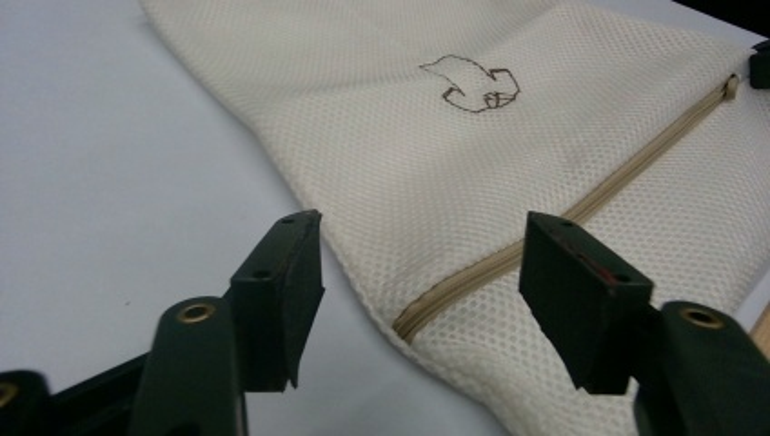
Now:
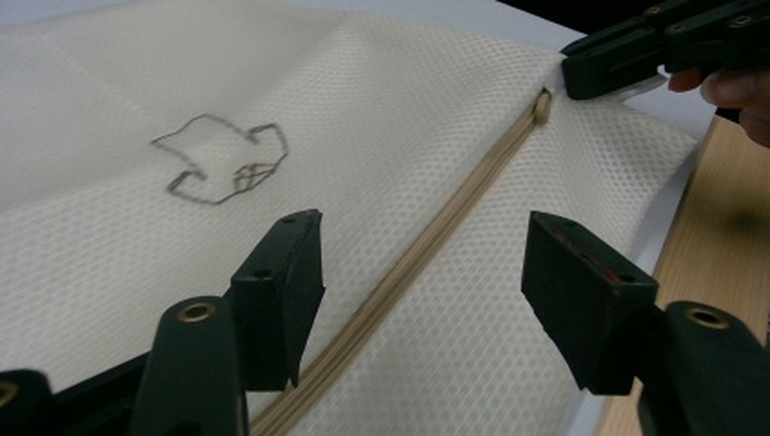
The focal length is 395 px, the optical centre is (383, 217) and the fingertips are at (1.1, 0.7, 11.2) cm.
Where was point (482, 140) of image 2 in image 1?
[682, 102]
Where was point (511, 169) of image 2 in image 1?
[703, 126]
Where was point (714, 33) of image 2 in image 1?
out of view
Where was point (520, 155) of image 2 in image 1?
[711, 117]
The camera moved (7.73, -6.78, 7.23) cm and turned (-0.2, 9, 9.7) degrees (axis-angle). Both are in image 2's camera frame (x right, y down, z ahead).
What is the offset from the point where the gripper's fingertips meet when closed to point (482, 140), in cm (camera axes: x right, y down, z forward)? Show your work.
Match in image 1: (682, 102)
Lens distortion: small
Without the rotation = (682, 102) rotated by (0.2, -9, -9.7) degrees = (574, 72)
Parallax in x = 574 - 482 = 92 px
Pixels from centre = 574 - 383 = 191 px
Depth = (focal length × move right - pixels from centre × move ahead) / parallax = (395 × 7.73 - 191 × 7.23) / 92 = (3053.35 - 1380.93) / 92 = 1672.42 / 92 = 18.2 cm
Right of the camera = (x - centre x) × depth / focal length = (482 - 383) × 18.2 / 395 = 4.6 cm
Down from the camera = (y - centre y) × depth / focal length = (140 - 217) × 18.2 / 395 = -3.5 cm
From the fingertips = (right, down, depth) - fingertips = (4.6, -3.5, 18.2) - (1.1, 0.7, 11.2) = (3.5, -4.2, 7.0) cm
Between the fingers? no
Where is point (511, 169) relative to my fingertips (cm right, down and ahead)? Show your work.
Match in image 1: (703, 126)
Lens distortion: small
Without the rotation = (703, 126) rotated by (0.2, -9, -9.7) degrees = (594, 91)
Parallax in x = 594 - 511 = 83 px
Pixels from centre = 594 - 383 = 211 px
Depth = (focal length × move right - pixels from centre × move ahead) / parallax = (395 × 7.73 - 211 × 7.23) / 83 = (3053.35 - 1525.53) / 83 = 1527.82 / 83 = 18.4 cm
Right of the camera = (x - centre x) × depth / focal length = (511 - 383) × 18.4 / 395 = 6.0 cm
Down from the camera = (y - centre y) × depth / focal length = (169 - 217) × 18.4 / 395 = -2.2 cm
From the fingertips = (right, down, depth) - fingertips = (6.0, -2.2, 18.4) - (1.1, 0.7, 11.2) = (4.9, -2.9, 7.2) cm
Between the fingers? no
